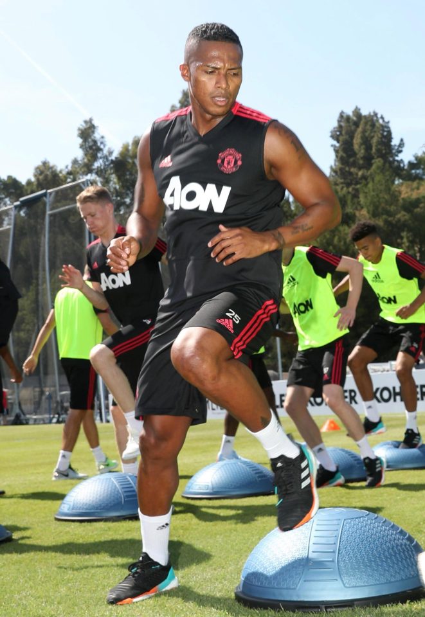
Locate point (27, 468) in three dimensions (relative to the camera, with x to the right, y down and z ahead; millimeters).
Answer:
(-2570, 2218, 11023)

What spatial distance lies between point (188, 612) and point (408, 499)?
331 cm

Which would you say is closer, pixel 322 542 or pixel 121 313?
pixel 322 542

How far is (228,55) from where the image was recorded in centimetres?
354

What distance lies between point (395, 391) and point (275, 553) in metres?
15.6

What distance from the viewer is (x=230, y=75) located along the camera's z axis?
11.7 ft

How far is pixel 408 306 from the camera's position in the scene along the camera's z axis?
8891 mm

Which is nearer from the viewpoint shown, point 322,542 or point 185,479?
point 322,542

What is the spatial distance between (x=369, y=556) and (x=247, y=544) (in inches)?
64.6

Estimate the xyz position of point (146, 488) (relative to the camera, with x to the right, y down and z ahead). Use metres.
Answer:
(-0.31, 0.85, 3.75)

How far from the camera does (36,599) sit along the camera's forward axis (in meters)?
3.72

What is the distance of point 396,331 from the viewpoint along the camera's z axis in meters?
9.52

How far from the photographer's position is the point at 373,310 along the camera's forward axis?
4494cm

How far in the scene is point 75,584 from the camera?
401 centimetres

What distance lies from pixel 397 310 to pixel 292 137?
6.01 meters

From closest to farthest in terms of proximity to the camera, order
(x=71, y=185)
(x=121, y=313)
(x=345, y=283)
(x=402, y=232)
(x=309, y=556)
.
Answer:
(x=309, y=556) → (x=121, y=313) → (x=345, y=283) → (x=71, y=185) → (x=402, y=232)

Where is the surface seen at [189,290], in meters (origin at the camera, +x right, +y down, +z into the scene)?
(-0.11, -0.08, 3.64)

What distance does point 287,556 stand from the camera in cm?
335

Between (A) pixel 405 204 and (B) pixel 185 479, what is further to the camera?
(A) pixel 405 204

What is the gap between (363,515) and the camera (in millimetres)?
3531

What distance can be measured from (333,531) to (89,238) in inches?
796

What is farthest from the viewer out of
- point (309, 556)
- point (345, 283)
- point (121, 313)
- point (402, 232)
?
point (402, 232)

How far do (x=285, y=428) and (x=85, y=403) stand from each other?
26.0 ft
